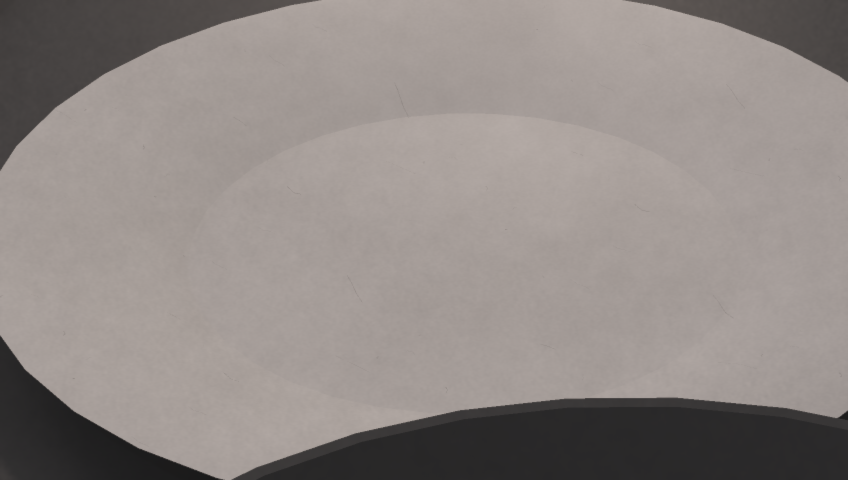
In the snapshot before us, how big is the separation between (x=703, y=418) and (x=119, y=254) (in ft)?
0.56

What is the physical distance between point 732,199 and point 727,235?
0.048 ft

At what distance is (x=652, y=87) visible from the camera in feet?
2.34

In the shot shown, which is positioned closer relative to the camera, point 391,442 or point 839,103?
point 391,442

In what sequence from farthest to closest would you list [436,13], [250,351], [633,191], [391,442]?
[436,13] → [633,191] → [250,351] → [391,442]

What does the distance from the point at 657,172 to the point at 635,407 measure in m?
0.16

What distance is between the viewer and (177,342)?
625 mm

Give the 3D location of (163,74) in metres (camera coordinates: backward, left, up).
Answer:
(-0.716, 0.066, 0.042)

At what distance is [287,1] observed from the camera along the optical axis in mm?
778

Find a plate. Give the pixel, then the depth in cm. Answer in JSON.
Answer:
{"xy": [429, 224], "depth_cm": 67.2}

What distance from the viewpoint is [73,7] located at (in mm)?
777

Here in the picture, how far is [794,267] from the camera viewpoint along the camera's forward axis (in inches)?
25.42

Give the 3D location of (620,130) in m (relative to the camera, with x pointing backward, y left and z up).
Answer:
(-0.706, -0.049, 0.027)

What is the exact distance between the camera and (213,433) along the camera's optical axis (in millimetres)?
588

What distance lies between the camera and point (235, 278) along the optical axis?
0.65 metres

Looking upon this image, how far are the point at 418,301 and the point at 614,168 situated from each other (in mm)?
75

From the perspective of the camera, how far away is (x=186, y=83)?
714 millimetres

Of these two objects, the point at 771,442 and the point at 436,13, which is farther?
the point at 436,13
